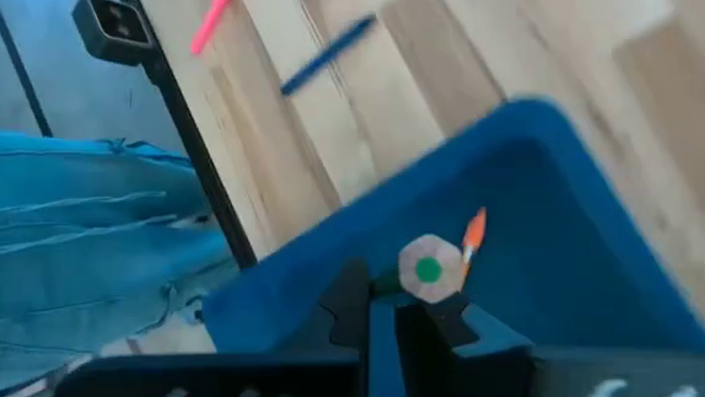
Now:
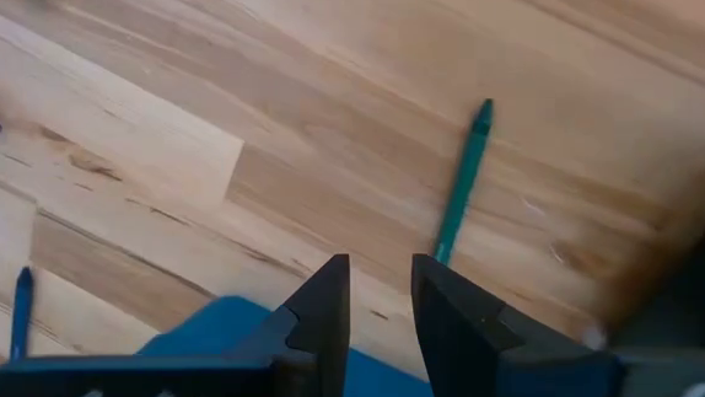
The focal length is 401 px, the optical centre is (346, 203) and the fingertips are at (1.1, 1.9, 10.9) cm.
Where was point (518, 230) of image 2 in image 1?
out of view
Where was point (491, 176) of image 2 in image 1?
out of view
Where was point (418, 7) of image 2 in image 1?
out of view
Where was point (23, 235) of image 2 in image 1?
out of view
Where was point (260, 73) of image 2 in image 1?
out of view
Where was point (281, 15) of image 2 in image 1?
out of view
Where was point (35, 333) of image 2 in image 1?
[323, 70]
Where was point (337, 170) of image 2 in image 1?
out of view
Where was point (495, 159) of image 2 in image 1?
out of view
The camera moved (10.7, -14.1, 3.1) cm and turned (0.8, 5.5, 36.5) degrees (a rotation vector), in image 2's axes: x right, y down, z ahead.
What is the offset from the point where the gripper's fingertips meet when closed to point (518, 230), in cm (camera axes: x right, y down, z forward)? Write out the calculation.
Match in image 1: out of view, so can't triangulate
Depth by eye ≈ 17.2 cm
Right of the camera = (x - centre x) · depth / focal length = (518 - 346) · 17.2 / 401 = 7.4 cm
Down from the camera = (y - centre y) · depth / focal length = (230 - 203) · 17.2 / 401 = 1.2 cm
From the fingertips = (right, down, depth) - fingertips = (7.4, 1.2, 17.2) - (1.1, 1.9, 10.9) = (6.3, -0.7, 6.3) cm
Between the fingers? no
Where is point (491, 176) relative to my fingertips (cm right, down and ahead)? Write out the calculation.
Match in image 1: out of view, so can't triangulate
Depth by eye ≈ 16.7 cm
Right of the camera = (x - centre x) · depth / focal length = (491 - 346) · 16.7 / 401 = 6.0 cm
Down from the camera = (y - centre y) · depth / focal length = (176 - 203) · 16.7 / 401 = -1.1 cm
From the fingertips = (right, down, depth) - fingertips = (6.0, -1.1, 16.7) - (1.1, 1.9, 10.9) = (4.9, -3.0, 5.8) cm
Between the fingers? no
